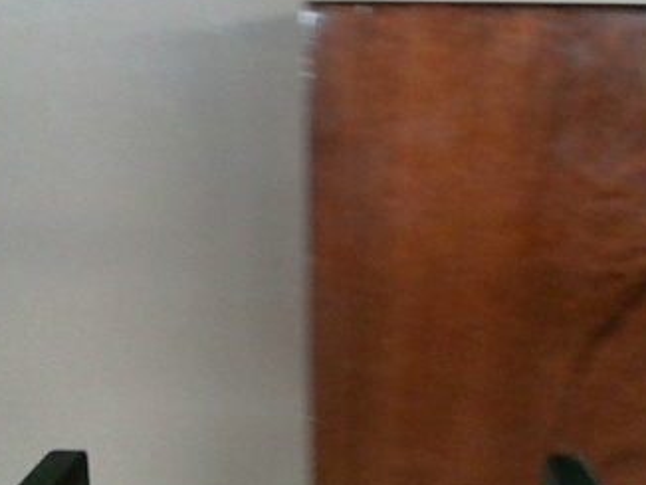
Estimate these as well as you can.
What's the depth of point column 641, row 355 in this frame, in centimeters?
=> Approx. 34.5 centimeters
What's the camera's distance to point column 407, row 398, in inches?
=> Approx. 14.3 inches
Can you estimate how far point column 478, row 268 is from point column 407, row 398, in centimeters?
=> Approx. 7.2 centimeters
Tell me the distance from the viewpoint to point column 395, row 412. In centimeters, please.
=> Approx. 36.7 centimeters
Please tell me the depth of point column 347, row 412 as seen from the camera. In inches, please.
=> Approx. 14.6 inches
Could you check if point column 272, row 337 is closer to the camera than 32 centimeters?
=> Nope
